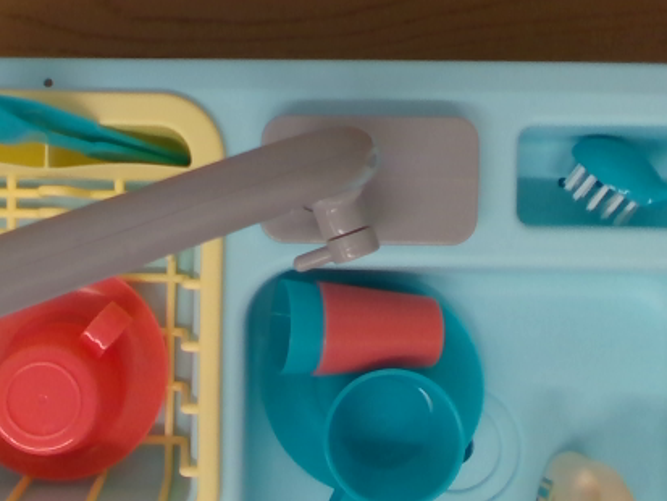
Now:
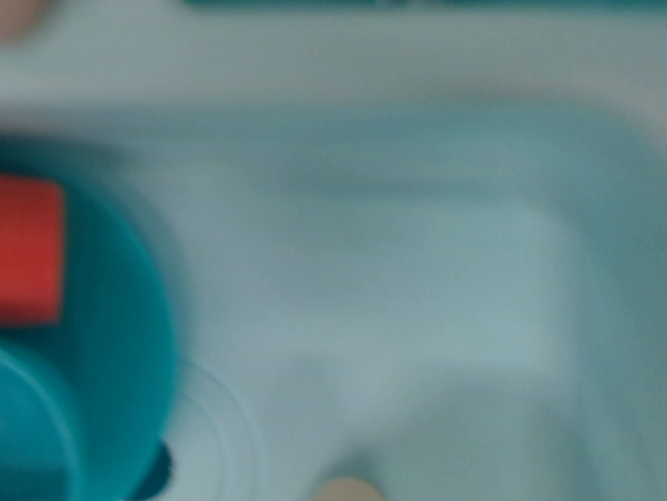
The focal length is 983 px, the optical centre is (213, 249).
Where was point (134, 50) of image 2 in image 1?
[504, 246]
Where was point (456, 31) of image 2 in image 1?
[645, 239]
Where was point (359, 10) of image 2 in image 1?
[602, 229]
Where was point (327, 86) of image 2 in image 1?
[588, 261]
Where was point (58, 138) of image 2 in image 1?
[424, 275]
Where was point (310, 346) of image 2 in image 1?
[549, 382]
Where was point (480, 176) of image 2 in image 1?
[638, 295]
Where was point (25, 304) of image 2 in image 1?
[425, 357]
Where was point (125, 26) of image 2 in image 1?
[500, 236]
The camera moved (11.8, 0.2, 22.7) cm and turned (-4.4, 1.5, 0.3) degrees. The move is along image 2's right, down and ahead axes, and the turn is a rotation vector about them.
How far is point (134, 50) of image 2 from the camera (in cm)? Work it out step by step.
Match in image 1: (504, 246)
Lens distortion: small
Corrected for the turn = (504, 246) rotated by (4.4, -1.5, -0.3) degrees = (477, 169)
Shift in x = 477 - 134 = 343 px
Pixels from centre = 477 - 213 = 264 px
Depth = (focal length · move right - pixels from centre · move ahead) / shift = (983 · 11.8 - 264 · 22.7) / 343 = (11599.4 - 5992.8) / 343 = 5606.6 / 343 = 16.3 cm
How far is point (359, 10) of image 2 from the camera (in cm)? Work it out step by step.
Match in image 1: (602, 229)
Lens distortion: small
Corrected for the turn = (602, 229) rotated by (4.4, -1.5, -0.3) degrees = (574, 152)
Shift in x = 574 - 359 = 215 px
Pixels from centre = 574 - 213 = 361 px
Depth = (focal length · move right - pixels from centre · move ahead) / shift = (983 · 11.8 - 361 · 22.7) / 215 = (11599.4 - 8194.7) / 215 = 3404.7 / 215 = 15.8 cm
